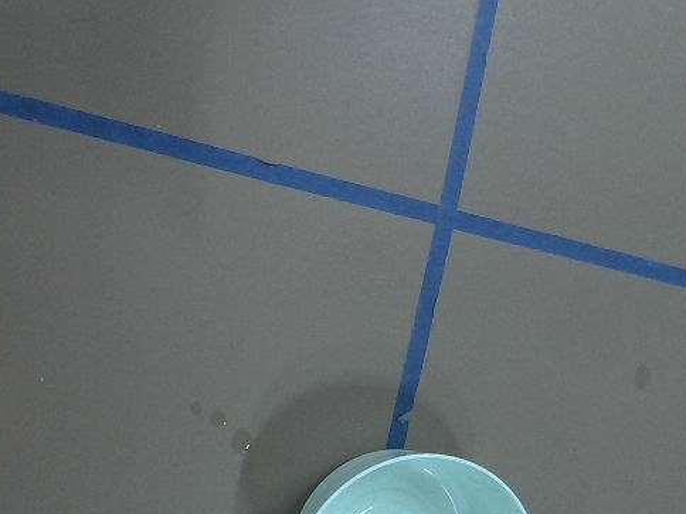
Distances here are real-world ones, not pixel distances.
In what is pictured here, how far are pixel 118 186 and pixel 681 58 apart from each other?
0.998 feet

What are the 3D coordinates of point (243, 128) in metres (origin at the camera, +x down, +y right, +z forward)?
(-0.061, -0.047, 0.308)

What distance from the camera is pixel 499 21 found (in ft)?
1.120

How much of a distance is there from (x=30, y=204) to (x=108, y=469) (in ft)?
0.411

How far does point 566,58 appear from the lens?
35.2 centimetres

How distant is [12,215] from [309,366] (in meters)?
0.152

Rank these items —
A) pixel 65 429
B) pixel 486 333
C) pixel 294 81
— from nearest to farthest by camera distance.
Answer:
pixel 65 429 < pixel 294 81 < pixel 486 333

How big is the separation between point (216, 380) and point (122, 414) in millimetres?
45

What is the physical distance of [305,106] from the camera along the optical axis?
0.316 m

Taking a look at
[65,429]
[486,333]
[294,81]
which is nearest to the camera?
[65,429]

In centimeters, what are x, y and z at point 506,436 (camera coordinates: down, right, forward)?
(9.4, 8.5, 34.7)

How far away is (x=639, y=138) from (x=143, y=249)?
0.872 ft

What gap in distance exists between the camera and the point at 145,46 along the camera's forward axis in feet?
0.972

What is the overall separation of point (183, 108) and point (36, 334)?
0.401 feet

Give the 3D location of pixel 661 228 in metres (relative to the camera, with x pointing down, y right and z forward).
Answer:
(-0.015, 0.173, 0.369)

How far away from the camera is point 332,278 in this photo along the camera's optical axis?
0.321 meters

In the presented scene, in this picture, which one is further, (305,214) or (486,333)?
(486,333)

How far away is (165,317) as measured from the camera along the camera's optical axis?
301mm

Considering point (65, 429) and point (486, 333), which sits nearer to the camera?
point (65, 429)

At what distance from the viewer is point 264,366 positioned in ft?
1.029

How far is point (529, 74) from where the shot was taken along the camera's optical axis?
13.63 inches

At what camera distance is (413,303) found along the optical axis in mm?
333

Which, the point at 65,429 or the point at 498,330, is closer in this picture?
the point at 65,429
